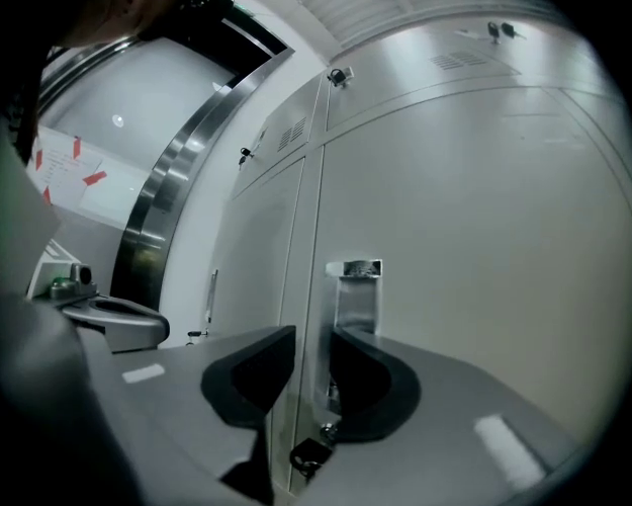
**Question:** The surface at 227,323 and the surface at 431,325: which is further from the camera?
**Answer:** surface at 227,323

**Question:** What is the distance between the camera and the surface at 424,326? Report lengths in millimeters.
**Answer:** 63

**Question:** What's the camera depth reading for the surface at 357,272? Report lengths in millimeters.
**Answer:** 95

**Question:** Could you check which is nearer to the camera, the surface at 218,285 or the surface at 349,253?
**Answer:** surface at 349,253

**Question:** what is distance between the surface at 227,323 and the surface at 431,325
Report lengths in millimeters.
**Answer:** 241

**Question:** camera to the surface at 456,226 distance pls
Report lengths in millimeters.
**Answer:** 64

